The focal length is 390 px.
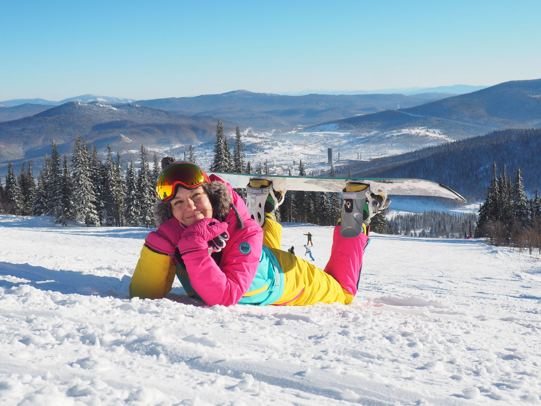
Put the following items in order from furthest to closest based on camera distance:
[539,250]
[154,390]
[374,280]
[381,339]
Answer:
[539,250] → [374,280] → [381,339] → [154,390]

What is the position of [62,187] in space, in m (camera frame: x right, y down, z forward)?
(-17.94, -1.30, 33.22)

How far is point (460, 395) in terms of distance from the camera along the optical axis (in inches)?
65.4

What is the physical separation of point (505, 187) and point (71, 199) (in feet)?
130

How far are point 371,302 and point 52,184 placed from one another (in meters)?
36.2

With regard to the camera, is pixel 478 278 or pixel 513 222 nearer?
pixel 478 278

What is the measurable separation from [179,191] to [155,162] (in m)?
27.4

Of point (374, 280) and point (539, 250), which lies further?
point (539, 250)

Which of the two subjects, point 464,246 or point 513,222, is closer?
point 464,246

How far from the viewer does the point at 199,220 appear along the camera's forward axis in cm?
267

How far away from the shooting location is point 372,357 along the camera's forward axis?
6.73 ft

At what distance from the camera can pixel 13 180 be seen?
1770 inches

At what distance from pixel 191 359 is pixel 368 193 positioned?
319 centimetres

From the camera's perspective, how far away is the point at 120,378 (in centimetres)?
154

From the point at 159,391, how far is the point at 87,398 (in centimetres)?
25

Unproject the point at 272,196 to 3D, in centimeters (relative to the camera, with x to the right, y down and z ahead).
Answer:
(2, -8, 500)

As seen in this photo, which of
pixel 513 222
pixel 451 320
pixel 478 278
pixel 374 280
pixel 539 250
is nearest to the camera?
pixel 451 320

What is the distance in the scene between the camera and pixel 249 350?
198 centimetres

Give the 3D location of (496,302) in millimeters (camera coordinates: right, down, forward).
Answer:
(3308, 1464, 5648)

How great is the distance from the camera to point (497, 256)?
1775cm

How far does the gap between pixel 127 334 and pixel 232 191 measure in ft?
4.40

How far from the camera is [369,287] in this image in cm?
700

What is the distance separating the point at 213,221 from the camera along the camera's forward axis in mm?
2693
